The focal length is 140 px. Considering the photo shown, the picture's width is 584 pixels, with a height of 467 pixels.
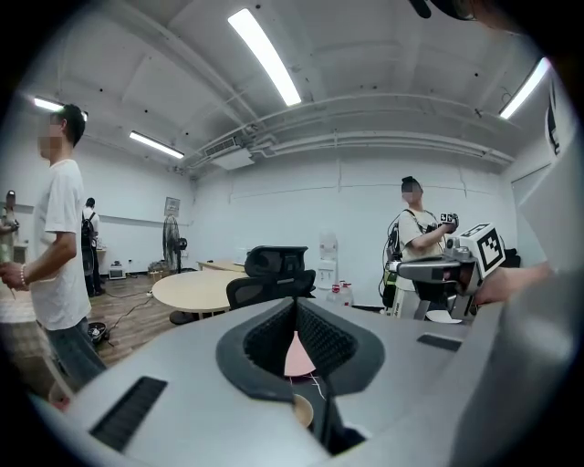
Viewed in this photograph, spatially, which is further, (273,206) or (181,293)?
(273,206)

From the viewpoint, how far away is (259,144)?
2.333 meters

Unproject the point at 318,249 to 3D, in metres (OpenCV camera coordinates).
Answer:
(0.448, 0.278, 2.312)

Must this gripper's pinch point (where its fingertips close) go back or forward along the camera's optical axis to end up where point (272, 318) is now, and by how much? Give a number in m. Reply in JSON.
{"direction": "back", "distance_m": 0.034}

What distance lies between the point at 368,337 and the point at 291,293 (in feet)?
2.366

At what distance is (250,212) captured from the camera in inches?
115.82

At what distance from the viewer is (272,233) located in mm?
2676

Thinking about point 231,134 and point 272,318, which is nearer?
point 272,318

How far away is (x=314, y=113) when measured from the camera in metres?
1.901

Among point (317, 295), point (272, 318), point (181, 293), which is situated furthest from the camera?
point (317, 295)

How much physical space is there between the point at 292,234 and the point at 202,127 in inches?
119.02

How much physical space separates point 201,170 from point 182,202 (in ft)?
3.793

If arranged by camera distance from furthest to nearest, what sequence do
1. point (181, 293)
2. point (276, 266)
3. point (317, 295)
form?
point (317, 295) > point (181, 293) > point (276, 266)

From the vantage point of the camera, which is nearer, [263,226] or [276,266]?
[276,266]

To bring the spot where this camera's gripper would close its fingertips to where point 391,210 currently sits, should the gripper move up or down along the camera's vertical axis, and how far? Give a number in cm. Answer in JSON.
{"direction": "up", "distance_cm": 42.9}

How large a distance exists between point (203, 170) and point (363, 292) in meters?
5.112

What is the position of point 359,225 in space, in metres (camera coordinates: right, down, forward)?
(1.085, -0.122, 2.120)

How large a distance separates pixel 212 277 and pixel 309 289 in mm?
1073

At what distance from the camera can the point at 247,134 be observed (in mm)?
2303

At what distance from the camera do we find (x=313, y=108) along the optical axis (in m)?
1.854

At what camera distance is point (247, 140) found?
2391 millimetres

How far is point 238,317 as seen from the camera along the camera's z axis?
0.224 feet

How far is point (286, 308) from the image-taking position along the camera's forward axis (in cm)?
9.4

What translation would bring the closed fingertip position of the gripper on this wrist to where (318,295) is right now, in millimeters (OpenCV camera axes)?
(394, 930, 1945)

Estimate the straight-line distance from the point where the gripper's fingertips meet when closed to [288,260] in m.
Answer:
0.517

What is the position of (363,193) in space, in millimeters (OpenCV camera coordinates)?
(1201, -669, 2135)

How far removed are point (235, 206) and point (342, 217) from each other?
2399mm
